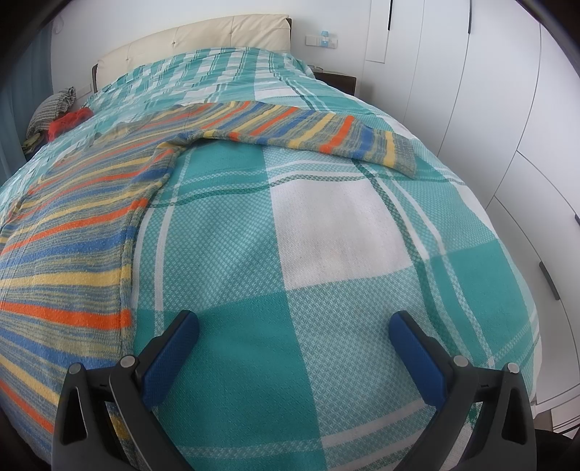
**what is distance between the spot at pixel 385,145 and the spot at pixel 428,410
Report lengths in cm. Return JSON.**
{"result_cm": 22.7}

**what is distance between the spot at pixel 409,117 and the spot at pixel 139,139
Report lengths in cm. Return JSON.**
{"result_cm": 133.8}

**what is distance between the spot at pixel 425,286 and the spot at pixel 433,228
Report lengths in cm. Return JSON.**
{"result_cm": 5.1}

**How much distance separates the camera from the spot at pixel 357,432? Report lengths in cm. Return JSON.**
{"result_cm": 6.4}

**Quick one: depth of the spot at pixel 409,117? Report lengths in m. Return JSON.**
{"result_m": 1.007}

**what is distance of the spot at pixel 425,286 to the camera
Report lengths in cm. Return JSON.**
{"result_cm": 10.8}

